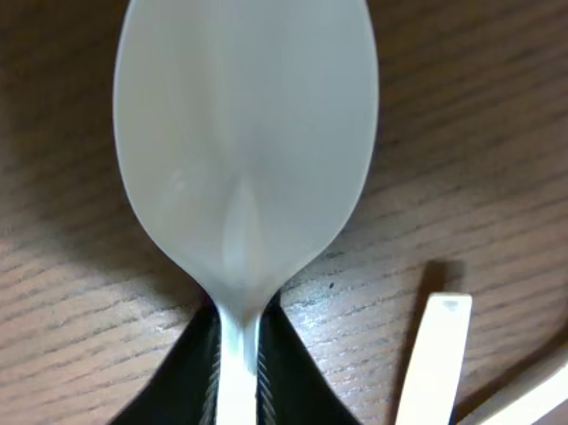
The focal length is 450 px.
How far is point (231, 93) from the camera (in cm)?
7.2
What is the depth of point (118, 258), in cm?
8.9
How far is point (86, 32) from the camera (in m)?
0.07
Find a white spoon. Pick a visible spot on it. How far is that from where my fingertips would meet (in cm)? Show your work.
Where the fingertips would meet: at (235, 340), depth ≈ 9.5 cm
White spoon: at (245, 90), depth ≈ 7.1 cm
Forward = object depth - fingertip depth = 7.1 - 9.5 = -2.4 cm
Right of the fingertips ≈ 0.2 cm
Down from the fingertips ≈ -4.9 cm
Total distance = sqrt(forward^2 + right^2 + down^2) = sqrt((-2.4)^2 + 0.2^2 + (-4.9)^2) = 5.5 cm
